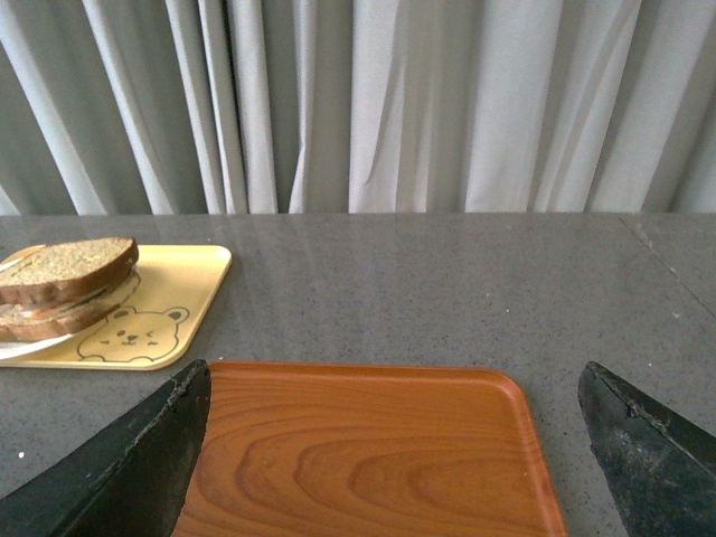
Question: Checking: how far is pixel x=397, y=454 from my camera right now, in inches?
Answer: 14

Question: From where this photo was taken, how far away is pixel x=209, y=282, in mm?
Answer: 554

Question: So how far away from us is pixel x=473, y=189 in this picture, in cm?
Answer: 68

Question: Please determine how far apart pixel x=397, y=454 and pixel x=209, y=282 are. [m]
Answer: 0.33

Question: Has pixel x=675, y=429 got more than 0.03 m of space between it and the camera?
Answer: yes

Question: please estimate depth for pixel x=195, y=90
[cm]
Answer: 61

